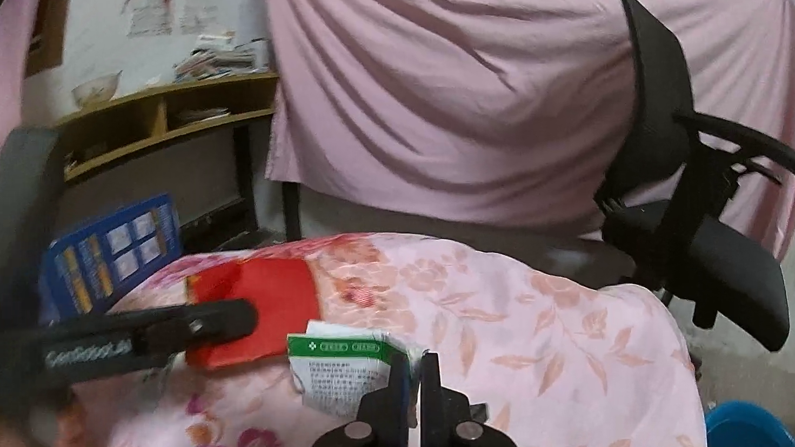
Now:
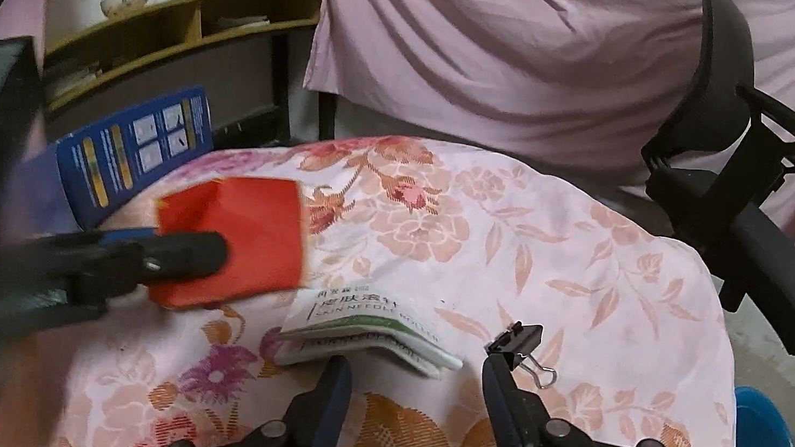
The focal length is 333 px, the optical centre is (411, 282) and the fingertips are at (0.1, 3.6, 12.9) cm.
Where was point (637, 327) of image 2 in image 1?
[585, 385]
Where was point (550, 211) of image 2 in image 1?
[492, 290]
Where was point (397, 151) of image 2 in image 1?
[347, 252]
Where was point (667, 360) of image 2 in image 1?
[619, 410]
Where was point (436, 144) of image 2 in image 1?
[385, 238]
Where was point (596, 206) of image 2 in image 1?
[536, 276]
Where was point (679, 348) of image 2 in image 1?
[631, 396]
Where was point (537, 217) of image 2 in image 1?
[479, 299]
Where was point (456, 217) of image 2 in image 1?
[403, 311]
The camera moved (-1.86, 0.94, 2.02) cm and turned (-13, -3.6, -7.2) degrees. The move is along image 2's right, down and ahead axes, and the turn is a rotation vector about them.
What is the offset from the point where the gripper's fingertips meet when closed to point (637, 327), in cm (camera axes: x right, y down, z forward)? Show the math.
In image 1: (585, 385)
Lens distortion: too large to triangulate
Depth ~ 15.1 cm
Right of the camera ~ 12.4 cm
Down from the camera ~ 2.5 cm
From the fingertips = (right, down, depth) - fingertips = (12.4, 2.5, 15.1) - (0.1, 3.6, 12.9) = (12.3, -1.1, 2.2) cm
Would the fingertips close on that exact spot? no
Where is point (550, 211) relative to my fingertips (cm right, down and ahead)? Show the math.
In image 1: (492, 290)
Lens distortion: too large to triangulate
Depth ~ 20.3 cm
Right of the camera ~ 9.2 cm
Down from the camera ~ -4.7 cm
From the fingertips = (right, down, depth) - fingertips = (9.2, -4.7, 20.3) - (0.1, 3.6, 12.9) = (9.1, -8.3, 7.4) cm
Would the fingertips close on that exact spot? no
